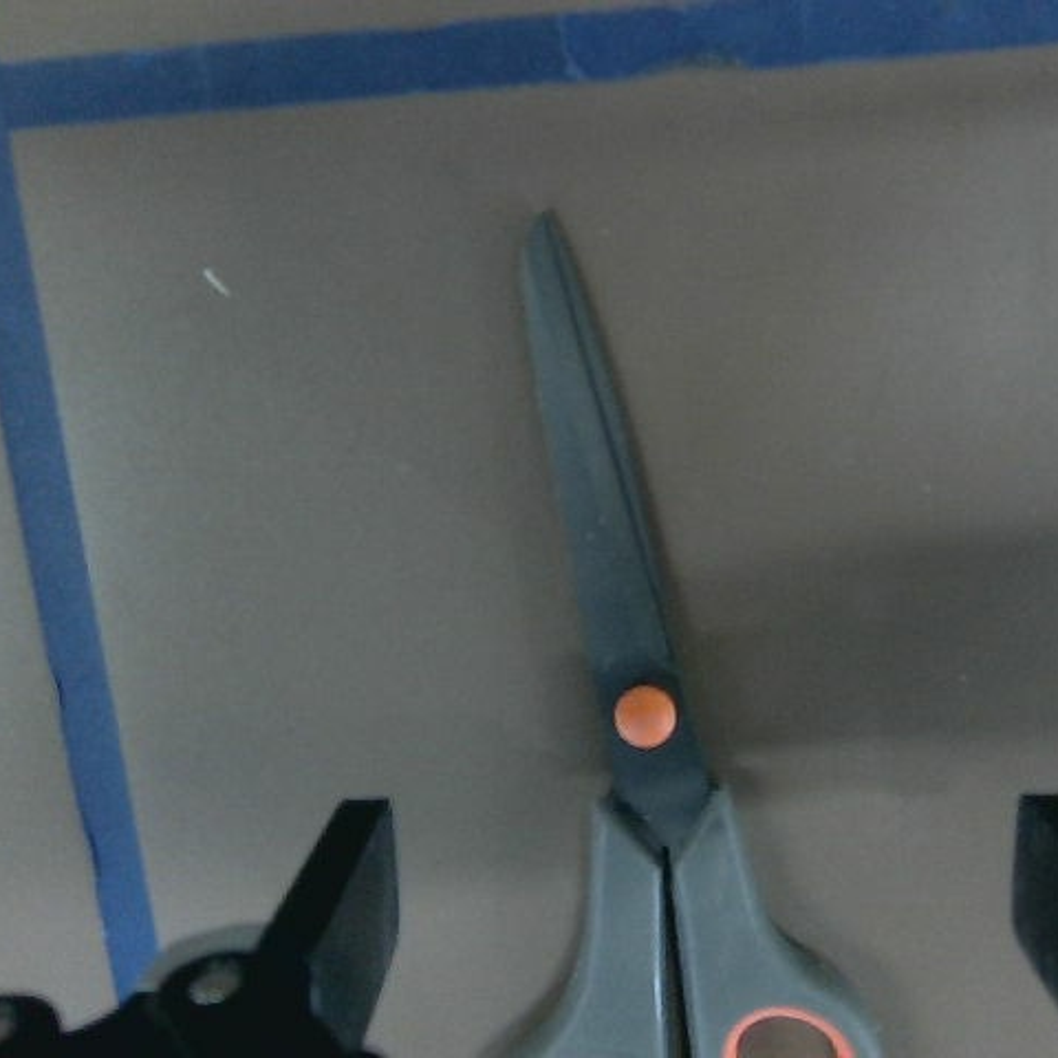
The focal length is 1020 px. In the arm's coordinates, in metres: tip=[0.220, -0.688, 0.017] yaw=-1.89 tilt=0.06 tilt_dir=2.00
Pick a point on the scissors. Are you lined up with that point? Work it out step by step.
Scissors: pixel (684, 968)
Going straight down, the gripper lands at: (694, 853)
Error right in the image ≈ -0.002 m
Error up in the image ≈ -0.021 m
Image right, in the arm's axes = (cos(yaw), sin(yaw)) = (cos(-1.89), sin(-1.89)) = (-0.314, -0.949)
Image up, in the arm's axes = (-sin(yaw), cos(yaw)) = (0.949, -0.314)
Move = error right * image right + error up * image up = -0.002 * (-0.314, -0.949) + (-0.021) * (0.949, -0.314) = (-0.019, 0.008) m
New position = tip + move = (0.220, -0.688) + (-0.019, 0.008) = (0.201, -0.680) m
Distance to move = sqrt((-0.019)^2 + 0.008^2) = 0.021 m
Lined up (within 0.02 m)? 0.021 >= 0.02, so no
